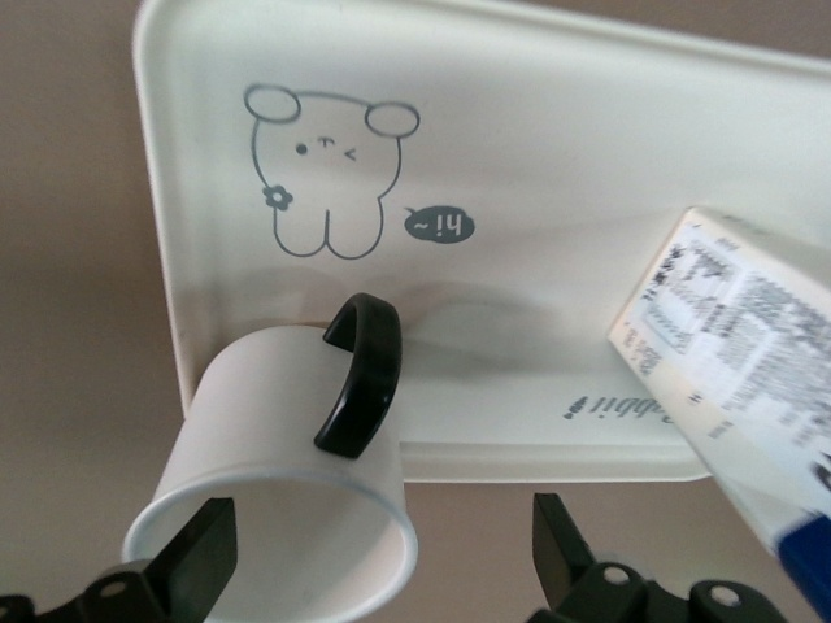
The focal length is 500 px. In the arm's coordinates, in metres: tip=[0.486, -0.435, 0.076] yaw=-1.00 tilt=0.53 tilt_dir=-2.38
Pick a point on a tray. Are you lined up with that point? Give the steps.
Tray: at (483, 165)
Where the gripper would land: (388, 507)
Offset right in the image ≈ 0.046 m
Offset up in the image ≈ 0.082 m
Image right, in the arm's axes = (cos(yaw), sin(yaw)) = (cos(-1.00), sin(-1.00)) = (0.540, -0.841)
Image up, in the arm's axes = (-sin(yaw), cos(yaw)) = (0.841, 0.540)
Move = offset right × image right + offset up × image up = 0.046 × (0.540, -0.841) + 0.082 × (0.841, 0.540) = (0.094, 0.006) m
New position = tip + move = (0.486, -0.435) + (0.094, 0.006) = (0.580, -0.429) m
Length of the move = √(0.094² + 0.006²) = 0.094 m
Lined up (within 0.02 m)? 0.094 ≥ 0.02, so no
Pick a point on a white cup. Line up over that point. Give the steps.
White cup: at (327, 544)
Where the gripper would land: (388, 507)
Offset right in the image ≈ -0.026 m
Offset up in the image ≈ -0.049 m
Image right, in the arm's axes = (cos(yaw), sin(yaw)) = (cos(-1.00), sin(-1.00)) = (0.540, -0.841)
Image up, in the arm's axes = (-sin(yaw), cos(yaw)) = (0.841, 0.540)
Move = offset right × image right + offset up × image up = -0.026 × (0.540, -0.841) + (-0.049) × (0.841, 0.540) = (-0.055, -0.005) m
New position = tip + move = (0.486, -0.435) + (-0.055, -0.005) = (0.431, -0.440) m
Length of the move = √((-0.055)² + (-0.005)²) = 0.055 m
Lined up to begin with (within 0.02 m)? 0.055 ≥ 0.02, so no
